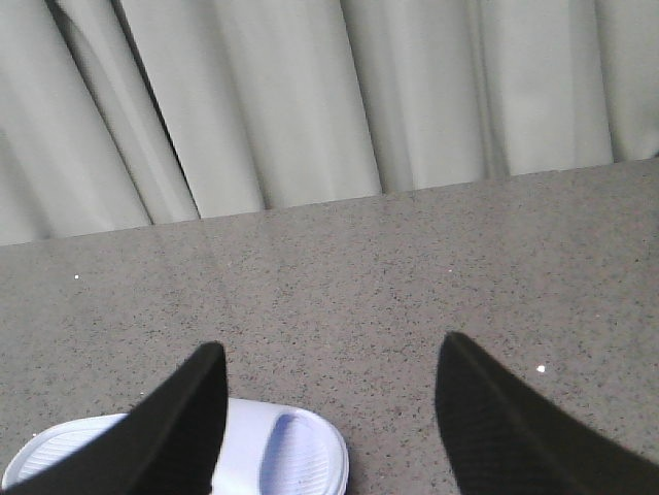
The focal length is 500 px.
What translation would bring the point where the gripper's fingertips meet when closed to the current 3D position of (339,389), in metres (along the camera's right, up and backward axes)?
(0.004, -0.088, -0.279)

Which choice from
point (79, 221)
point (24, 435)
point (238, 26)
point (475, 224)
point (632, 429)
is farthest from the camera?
point (79, 221)

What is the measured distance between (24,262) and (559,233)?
0.698 meters

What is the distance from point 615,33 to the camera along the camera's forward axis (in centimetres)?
57.4

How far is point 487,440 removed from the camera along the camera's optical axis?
0.085 metres

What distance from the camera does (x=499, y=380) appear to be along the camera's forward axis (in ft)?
0.296

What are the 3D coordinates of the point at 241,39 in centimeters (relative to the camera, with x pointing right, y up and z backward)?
(-11.4, 24.3, -62.6)

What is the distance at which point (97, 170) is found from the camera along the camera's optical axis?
69.6 cm

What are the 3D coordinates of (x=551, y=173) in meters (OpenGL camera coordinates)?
(0.275, 0.079, -0.641)

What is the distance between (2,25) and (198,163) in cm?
27.5

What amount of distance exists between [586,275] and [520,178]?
0.219 metres

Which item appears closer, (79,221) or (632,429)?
(632,429)

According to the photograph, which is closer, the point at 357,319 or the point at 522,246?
the point at 357,319

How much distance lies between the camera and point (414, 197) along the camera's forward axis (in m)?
0.660

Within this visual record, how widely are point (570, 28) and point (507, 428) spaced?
605 millimetres

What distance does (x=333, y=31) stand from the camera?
0.596 meters

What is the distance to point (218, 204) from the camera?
716 millimetres

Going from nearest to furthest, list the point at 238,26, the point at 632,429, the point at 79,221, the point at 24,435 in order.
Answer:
1. the point at 632,429
2. the point at 24,435
3. the point at 238,26
4. the point at 79,221

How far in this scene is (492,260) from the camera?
0.506 meters

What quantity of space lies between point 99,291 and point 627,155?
2.200 ft

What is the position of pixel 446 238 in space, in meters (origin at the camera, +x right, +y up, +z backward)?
(0.125, -0.002, -0.557)

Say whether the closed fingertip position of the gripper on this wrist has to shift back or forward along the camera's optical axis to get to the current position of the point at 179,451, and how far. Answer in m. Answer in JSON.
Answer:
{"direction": "back", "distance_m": 0.036}

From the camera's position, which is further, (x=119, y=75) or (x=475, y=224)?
(x=119, y=75)

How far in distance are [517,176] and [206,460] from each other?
628 millimetres

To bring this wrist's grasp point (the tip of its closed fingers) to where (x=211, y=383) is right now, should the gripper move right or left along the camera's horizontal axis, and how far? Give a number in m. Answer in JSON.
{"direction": "left", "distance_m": 0.024}

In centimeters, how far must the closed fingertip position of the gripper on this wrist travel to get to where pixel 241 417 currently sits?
23.9

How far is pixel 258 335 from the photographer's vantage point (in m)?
0.473
